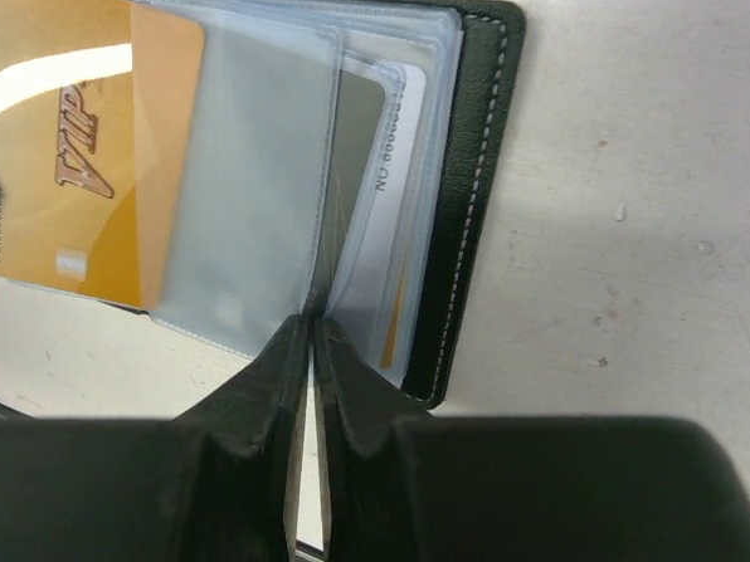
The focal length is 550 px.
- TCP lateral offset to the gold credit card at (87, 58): left by 2 in
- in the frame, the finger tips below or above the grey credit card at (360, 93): below
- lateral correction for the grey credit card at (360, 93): right
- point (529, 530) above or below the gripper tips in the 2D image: below
